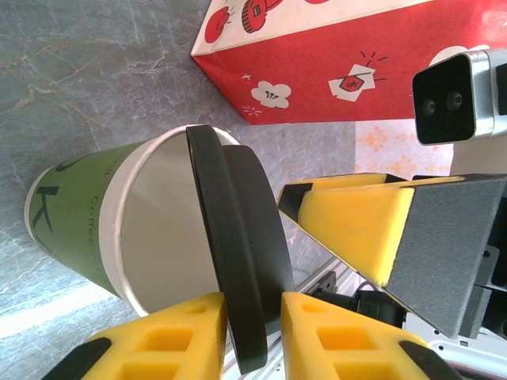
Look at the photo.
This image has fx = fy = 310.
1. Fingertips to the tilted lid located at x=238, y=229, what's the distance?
approximately 3.1 cm
